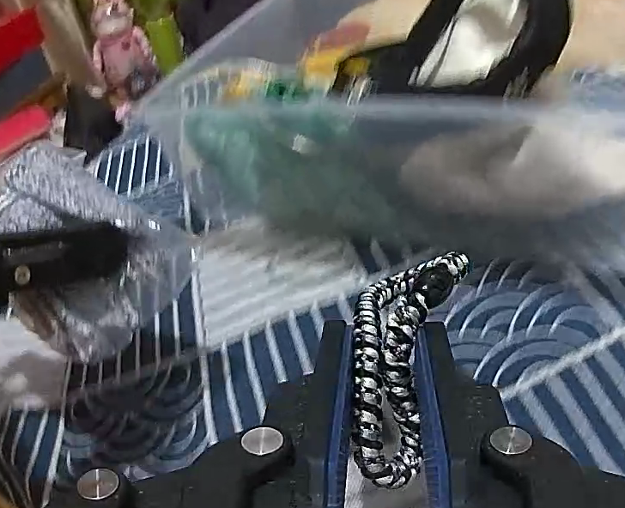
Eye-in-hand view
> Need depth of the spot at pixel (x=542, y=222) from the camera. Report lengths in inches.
About 7.0 in.
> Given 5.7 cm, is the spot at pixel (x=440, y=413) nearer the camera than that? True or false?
False.
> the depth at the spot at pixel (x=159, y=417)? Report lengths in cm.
About 19.9 cm.
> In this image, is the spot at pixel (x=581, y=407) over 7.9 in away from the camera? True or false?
False.
